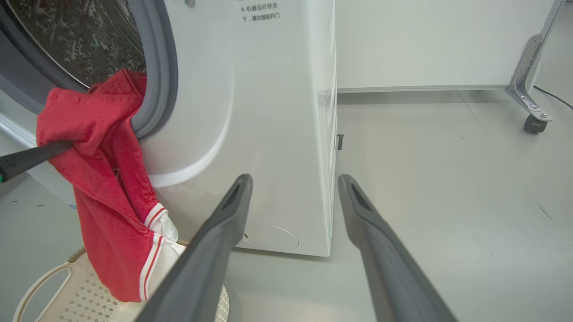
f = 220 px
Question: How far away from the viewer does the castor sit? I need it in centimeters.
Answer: 56.7

